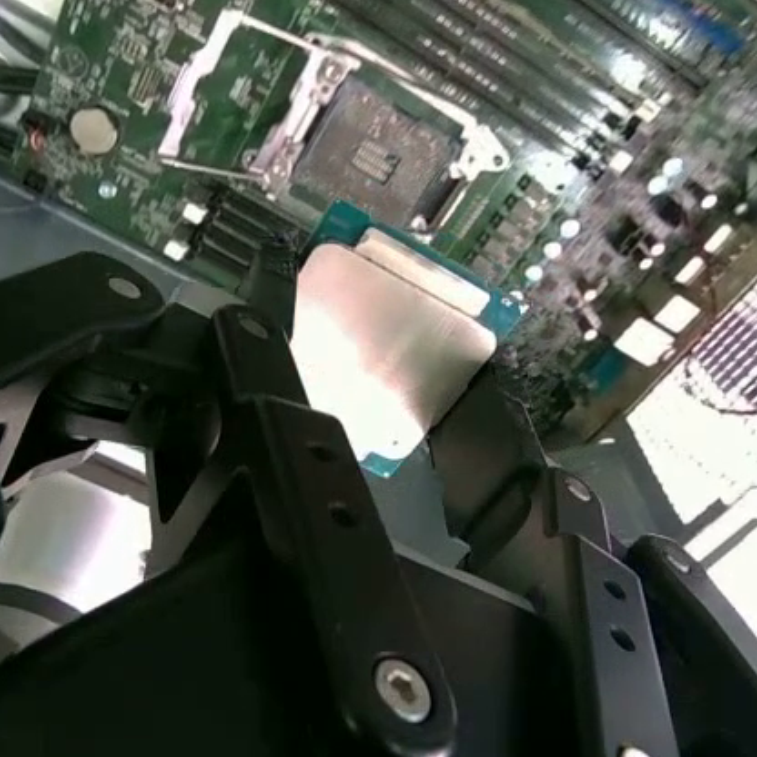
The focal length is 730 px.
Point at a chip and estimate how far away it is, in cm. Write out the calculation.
Location: (377, 157)
Edges: (319, 128), (437, 196)
Apparent size = √((437 − 319)² + (196 − 128)²) = 136 px
Actual size ≈ 6.1 cm
Depth = focal length × actual size ÷ apparent size = 730 × 6.1 ÷ 136 = 32.7 cm
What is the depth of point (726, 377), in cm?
30.0
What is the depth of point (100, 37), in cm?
30.0
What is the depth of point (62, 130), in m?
0.319
